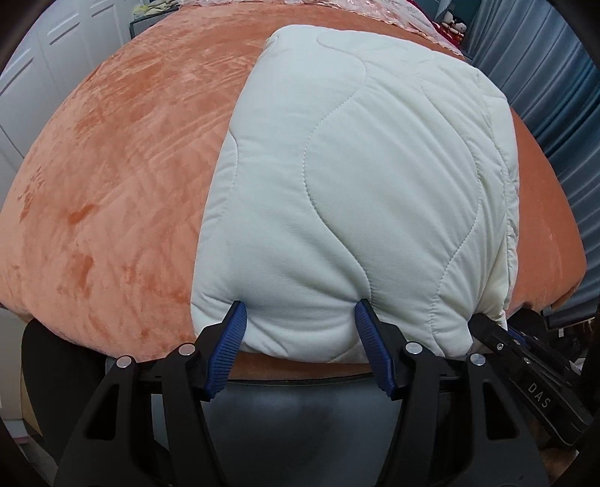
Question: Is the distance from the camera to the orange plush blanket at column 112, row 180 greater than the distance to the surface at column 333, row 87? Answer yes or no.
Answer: yes

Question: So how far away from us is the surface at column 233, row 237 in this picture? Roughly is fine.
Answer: approx. 5 inches

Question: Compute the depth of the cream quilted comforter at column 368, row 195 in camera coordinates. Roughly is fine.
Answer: approx. 4 inches

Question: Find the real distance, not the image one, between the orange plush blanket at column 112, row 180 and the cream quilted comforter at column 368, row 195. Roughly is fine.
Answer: approx. 11 inches

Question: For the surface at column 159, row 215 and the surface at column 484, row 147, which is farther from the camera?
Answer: the surface at column 159, row 215

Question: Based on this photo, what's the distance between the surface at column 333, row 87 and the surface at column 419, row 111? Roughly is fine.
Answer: approx. 2 inches

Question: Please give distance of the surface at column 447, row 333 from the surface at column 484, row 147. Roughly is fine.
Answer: approx. 5 inches

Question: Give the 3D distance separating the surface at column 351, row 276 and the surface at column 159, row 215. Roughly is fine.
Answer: approx. 7 inches

